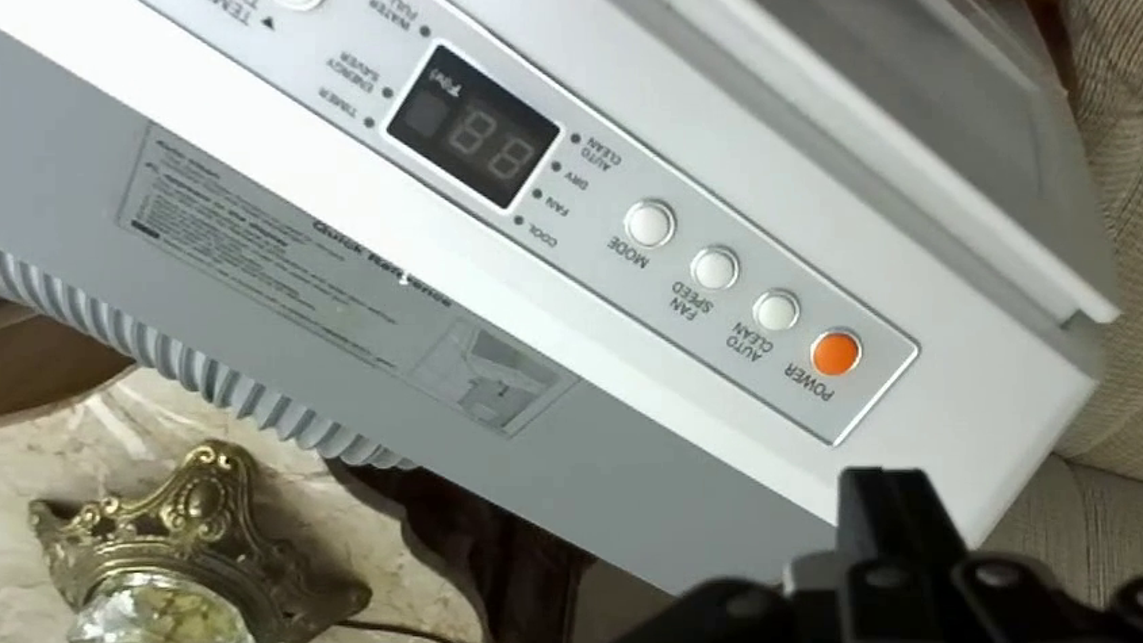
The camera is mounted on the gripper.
What does the dark display measure across, in centimeters? Round it.
A gripper closing on the dark display needs an opening of about 4cm.
Which is nearer in depth, the orange button or the dark display?
For the orange button versus the dark display, closer to the camera is the dark display.
Judging from the image, how far is the dark display at pixel (467, 125) from the orange button at pixel (833, 348), in centimeters? Round it.
The 3D distance between the dark display at pixel (467, 125) and the orange button at pixel (833, 348) comes to 14cm.
